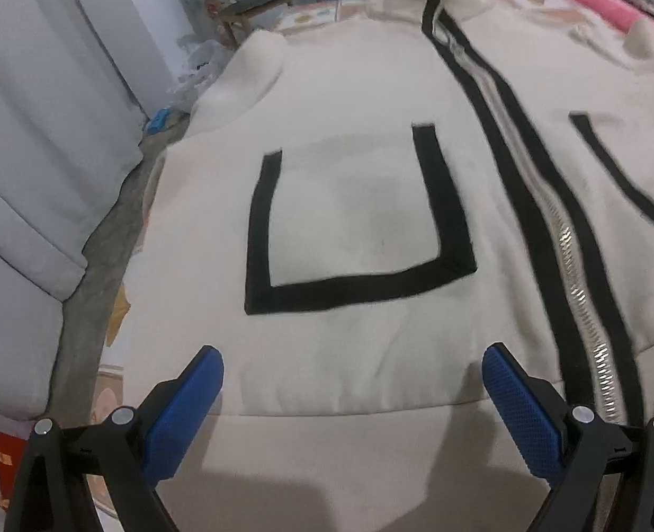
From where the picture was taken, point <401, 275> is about 14.8 cm away.
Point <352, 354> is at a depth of 13.5 cm.
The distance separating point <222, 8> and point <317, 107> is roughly 175.0 cm.
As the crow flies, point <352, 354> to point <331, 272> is 4.3 cm.
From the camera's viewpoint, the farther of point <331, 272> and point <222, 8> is point <222, 8>.
